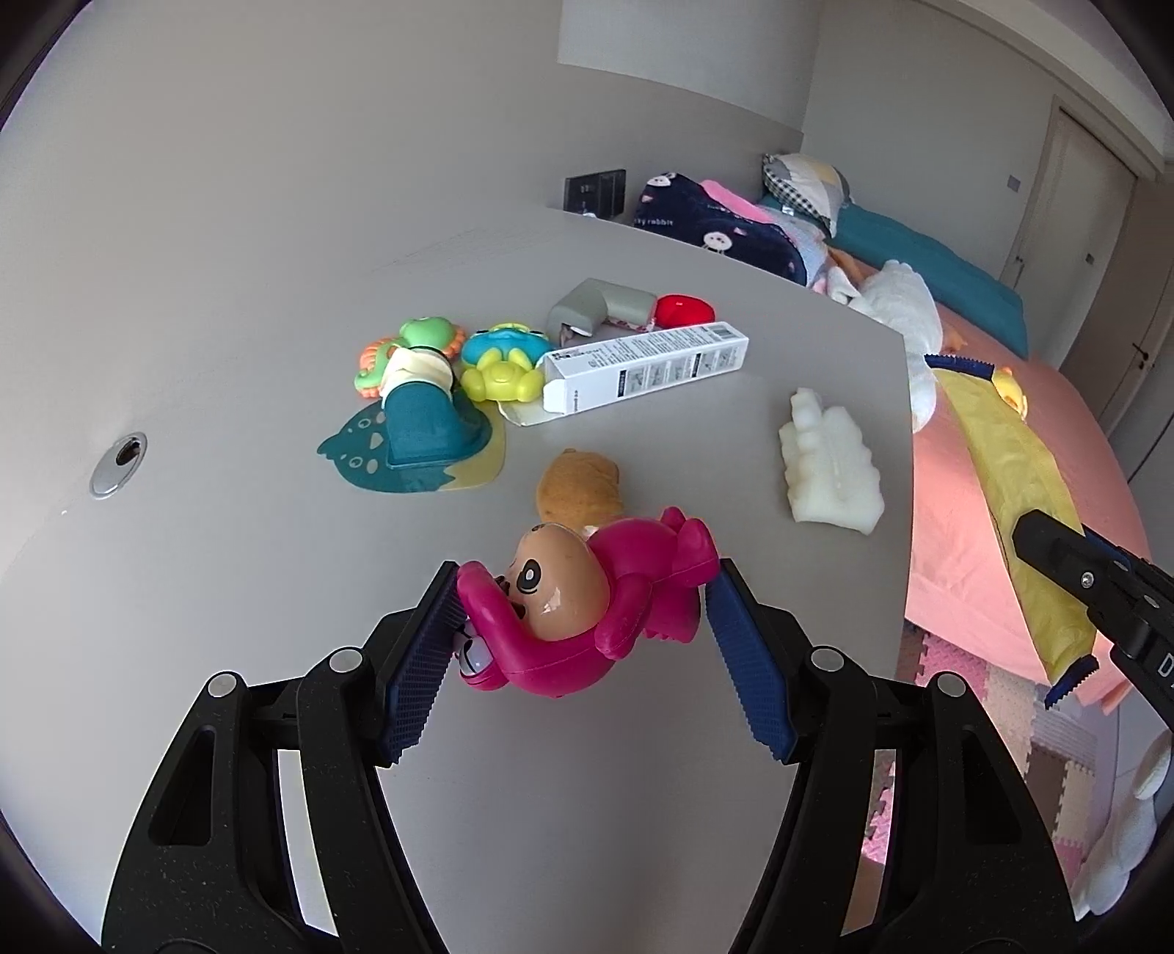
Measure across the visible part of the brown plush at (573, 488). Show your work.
True size: about 3.7 cm
Opposite edges: (541, 477), (624, 506)
Size in the image = sqrt((624 - 541)^2 + (506 - 477)^2) = 88 px
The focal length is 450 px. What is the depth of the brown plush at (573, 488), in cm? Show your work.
Distance = focal length * true size / size in the image = 450 * 3.7 / 88 = 18.9 cm
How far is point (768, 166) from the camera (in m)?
1.441
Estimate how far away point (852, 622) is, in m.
0.180
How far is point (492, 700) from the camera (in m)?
0.149
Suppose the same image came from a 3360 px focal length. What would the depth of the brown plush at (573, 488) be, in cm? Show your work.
Distance = focal length * true size / size in the image = 3360 * 3.7 / 88 = 141.3 cm
